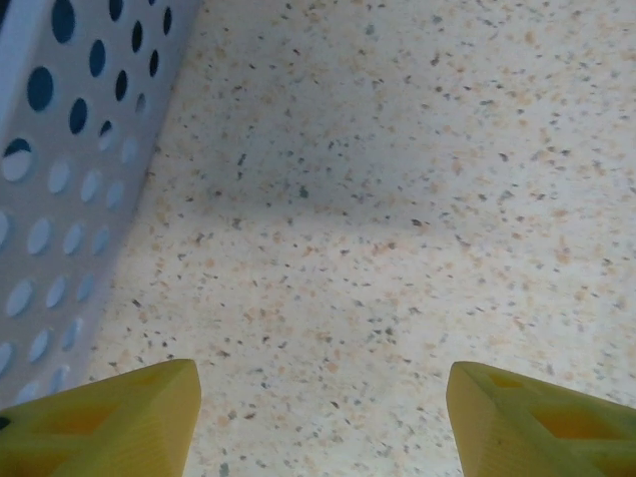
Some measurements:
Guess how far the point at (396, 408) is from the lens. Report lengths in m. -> 0.145 metres.
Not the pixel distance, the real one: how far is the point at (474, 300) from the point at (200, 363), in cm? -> 10.5 centimetres.
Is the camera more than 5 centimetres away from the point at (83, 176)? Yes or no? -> Yes.
